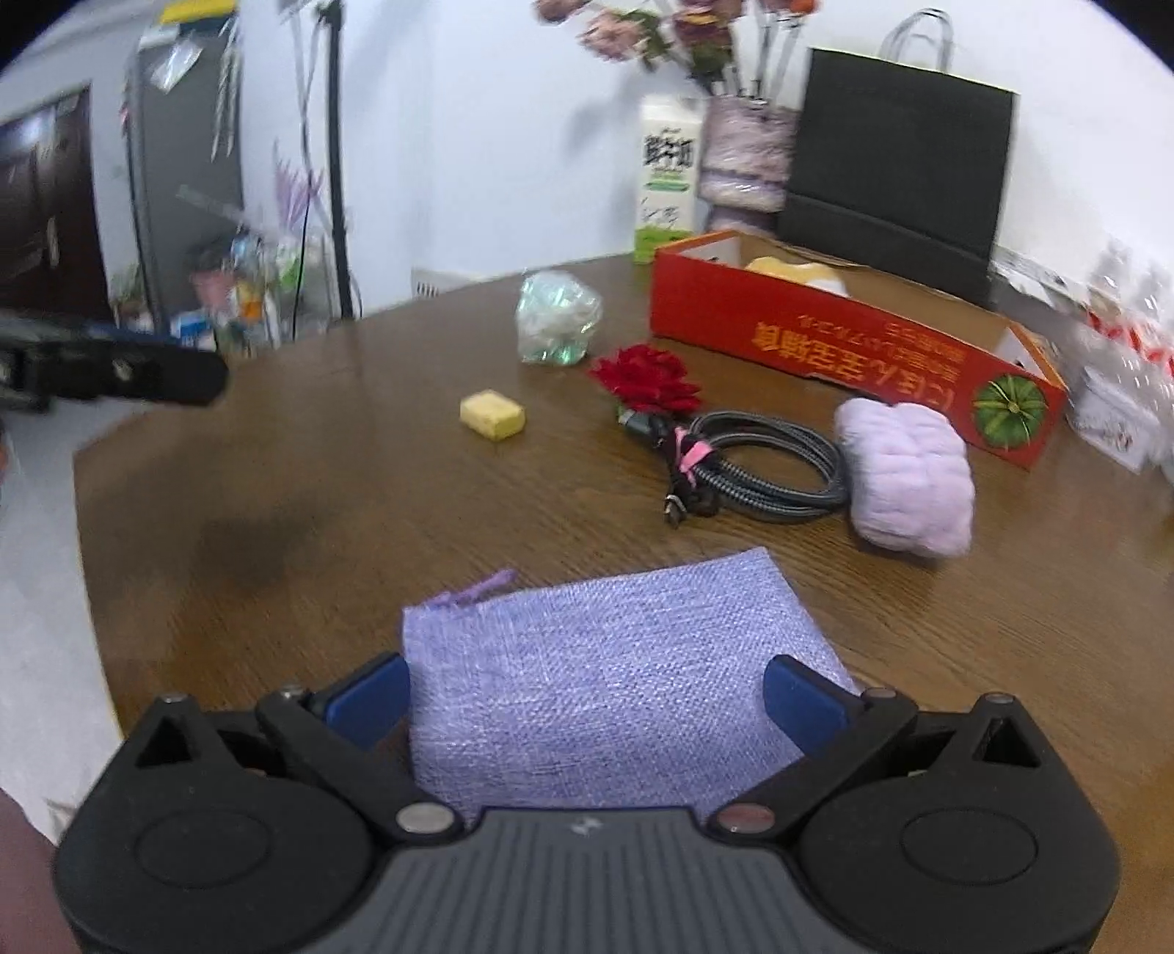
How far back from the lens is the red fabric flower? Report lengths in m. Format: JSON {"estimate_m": 0.285}
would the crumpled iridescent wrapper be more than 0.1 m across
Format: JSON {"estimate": false}
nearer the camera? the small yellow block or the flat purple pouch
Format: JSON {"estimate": "flat purple pouch"}
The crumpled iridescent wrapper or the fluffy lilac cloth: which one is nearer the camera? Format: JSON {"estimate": "fluffy lilac cloth"}
